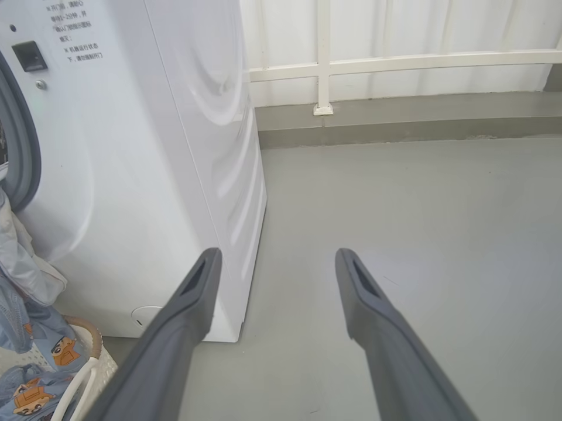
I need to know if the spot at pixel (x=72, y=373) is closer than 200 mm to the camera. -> no
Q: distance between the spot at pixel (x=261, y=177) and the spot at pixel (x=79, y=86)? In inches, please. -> About 19.9 in apart.
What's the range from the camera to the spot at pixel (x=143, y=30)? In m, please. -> I'd say 0.216 m.
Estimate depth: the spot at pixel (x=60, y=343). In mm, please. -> Close to 385 mm.
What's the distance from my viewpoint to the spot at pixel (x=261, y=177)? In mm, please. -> 709 mm or so.
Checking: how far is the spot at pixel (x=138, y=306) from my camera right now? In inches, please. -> Close to 16.4 in.
